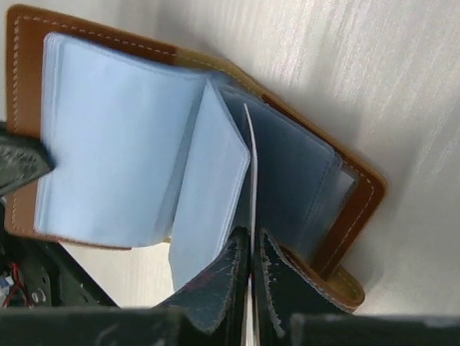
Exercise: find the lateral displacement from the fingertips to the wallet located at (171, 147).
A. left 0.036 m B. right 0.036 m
A.

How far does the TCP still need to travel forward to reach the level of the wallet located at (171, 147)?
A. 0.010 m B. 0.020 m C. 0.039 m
C.

